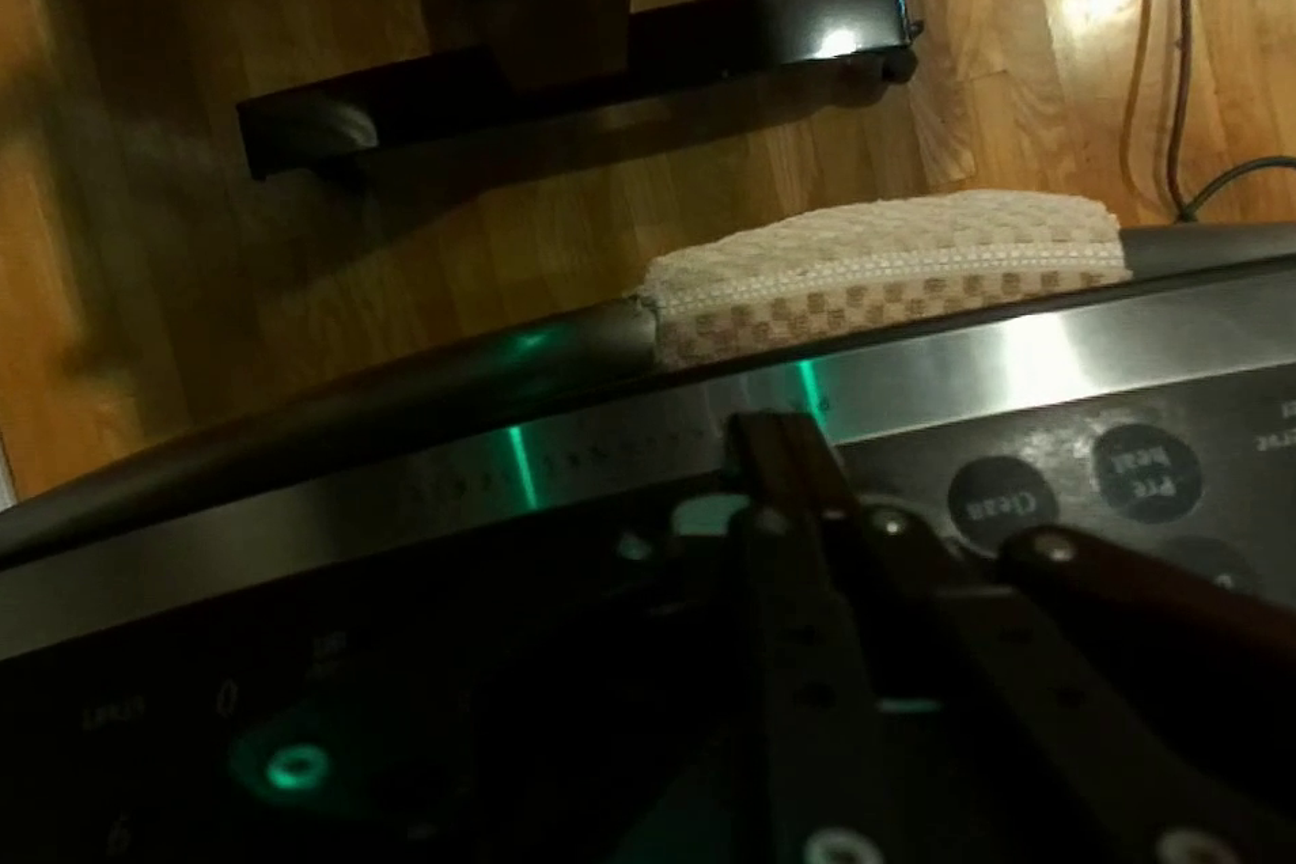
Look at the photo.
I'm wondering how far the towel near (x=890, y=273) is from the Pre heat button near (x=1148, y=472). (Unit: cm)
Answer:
Best guess: 15.7 cm.
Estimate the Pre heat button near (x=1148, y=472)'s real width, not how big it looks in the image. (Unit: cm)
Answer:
It measures about 1.8 cm.
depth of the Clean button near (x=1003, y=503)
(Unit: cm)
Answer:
The camera is 17.6 cm from the Clean button near (x=1003, y=503).
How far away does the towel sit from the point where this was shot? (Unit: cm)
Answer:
Estimated at 32.3 cm.
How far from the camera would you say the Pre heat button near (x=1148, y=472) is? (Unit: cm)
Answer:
Roughly 17.5 cm from the viewpoint.
